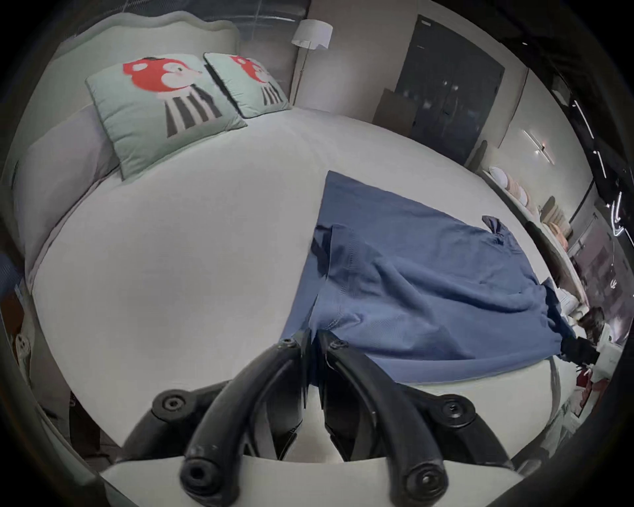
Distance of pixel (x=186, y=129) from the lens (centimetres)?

Somewhere near 30.1 cm.

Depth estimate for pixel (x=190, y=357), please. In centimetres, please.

11.5 cm or so.

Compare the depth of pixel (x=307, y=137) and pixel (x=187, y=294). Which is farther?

I'd go with pixel (x=307, y=137).

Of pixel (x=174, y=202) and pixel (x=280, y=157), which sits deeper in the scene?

Pixel (x=280, y=157).

